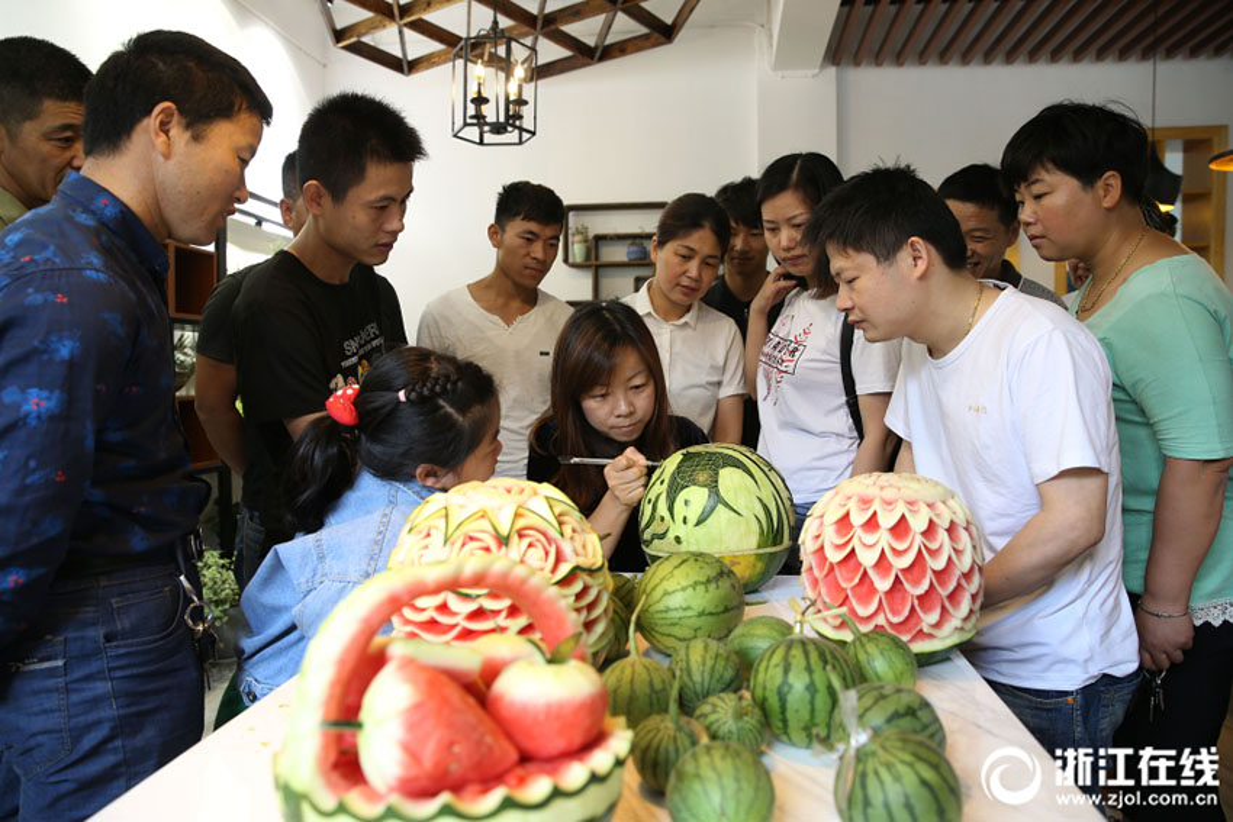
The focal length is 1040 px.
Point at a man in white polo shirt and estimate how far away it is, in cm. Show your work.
Location: (1003, 451)
Opposite edges: (889, 168), (1098, 790)
Span in the image = √((1098 - 889)² + (790 - 168)²) = 656 px
True span ≈ 85.2 cm
Depth = focal length · true span / span in the image = 1040 · 85.2 / 656 = 135.1 cm
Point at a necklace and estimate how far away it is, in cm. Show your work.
Location: (1116, 276)
Opposite edges: (1082, 312), (1146, 226)
Span in the image = √((1146 - 1082)² + (312 - 226)²) = 107 px
True span ≈ 17.5 cm
Depth = focal length · true span / span in the image = 1040 · 17.5 / 107 = 170.1 cm
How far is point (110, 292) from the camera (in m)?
1.212
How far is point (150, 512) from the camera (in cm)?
128.6
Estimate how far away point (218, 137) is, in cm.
137.6
